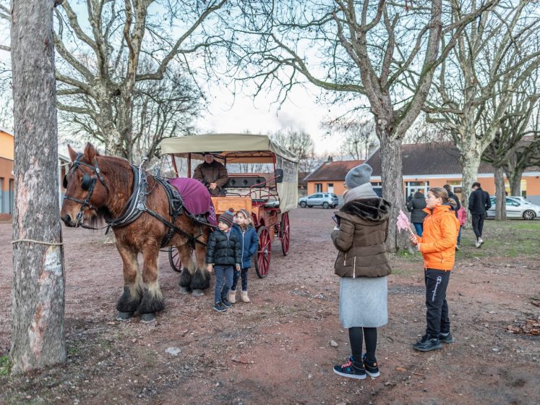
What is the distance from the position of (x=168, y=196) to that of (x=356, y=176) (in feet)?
9.29

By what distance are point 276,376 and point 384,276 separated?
50.5 inches

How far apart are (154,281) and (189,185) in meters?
1.57

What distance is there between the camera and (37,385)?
3136 mm

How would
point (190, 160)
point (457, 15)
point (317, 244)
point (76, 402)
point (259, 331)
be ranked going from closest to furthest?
point (76, 402) → point (259, 331) → point (190, 160) → point (457, 15) → point (317, 244)

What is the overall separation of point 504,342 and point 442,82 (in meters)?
14.4

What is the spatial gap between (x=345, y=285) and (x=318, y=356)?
3.07 feet

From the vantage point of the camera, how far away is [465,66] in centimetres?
1503

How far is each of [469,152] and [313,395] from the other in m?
15.7

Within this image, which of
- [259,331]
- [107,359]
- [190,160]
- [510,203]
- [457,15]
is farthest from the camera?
[510,203]

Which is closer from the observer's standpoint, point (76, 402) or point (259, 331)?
point (76, 402)

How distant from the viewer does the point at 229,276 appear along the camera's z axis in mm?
5262

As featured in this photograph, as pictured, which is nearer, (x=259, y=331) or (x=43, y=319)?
(x=43, y=319)

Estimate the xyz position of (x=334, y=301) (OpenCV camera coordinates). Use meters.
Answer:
(0.94, 1.44, 5.70)

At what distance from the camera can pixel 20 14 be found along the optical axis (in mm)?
3367

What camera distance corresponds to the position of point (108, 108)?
1123 centimetres

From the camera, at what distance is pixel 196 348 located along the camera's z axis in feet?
13.2

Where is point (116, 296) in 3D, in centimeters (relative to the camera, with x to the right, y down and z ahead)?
(-232, 143, 595)

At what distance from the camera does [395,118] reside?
951 cm

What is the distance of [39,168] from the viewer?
11.0 ft

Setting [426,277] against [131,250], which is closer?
[426,277]

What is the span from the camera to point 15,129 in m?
3.37

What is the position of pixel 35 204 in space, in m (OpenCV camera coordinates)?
(-2.00, 0.02, 3.34)
